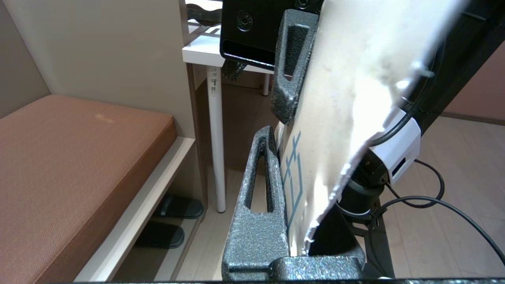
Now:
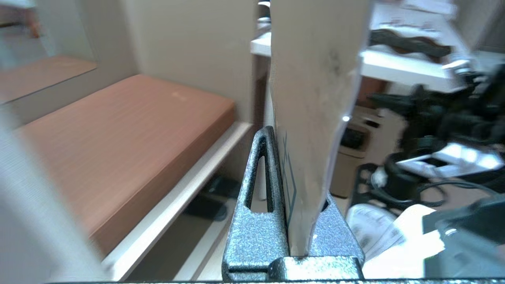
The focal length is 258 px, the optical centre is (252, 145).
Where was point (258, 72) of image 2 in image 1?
[194, 83]
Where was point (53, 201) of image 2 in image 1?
out of view
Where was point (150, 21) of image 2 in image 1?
[54, 30]
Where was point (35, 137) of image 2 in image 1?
out of view
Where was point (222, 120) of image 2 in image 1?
[161, 140]
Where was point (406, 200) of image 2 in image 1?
[367, 214]
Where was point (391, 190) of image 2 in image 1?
[352, 205]
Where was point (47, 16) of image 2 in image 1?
out of view
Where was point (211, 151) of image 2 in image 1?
[153, 178]
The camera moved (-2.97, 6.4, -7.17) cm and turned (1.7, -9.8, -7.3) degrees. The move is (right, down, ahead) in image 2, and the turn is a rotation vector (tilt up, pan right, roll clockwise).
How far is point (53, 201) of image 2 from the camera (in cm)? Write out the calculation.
In image 1: out of view, so can't triangulate
Depth ≈ 22.6 cm
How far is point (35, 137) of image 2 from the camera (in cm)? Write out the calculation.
In image 1: out of view, so can't triangulate
Depth ≈ 63.4 cm
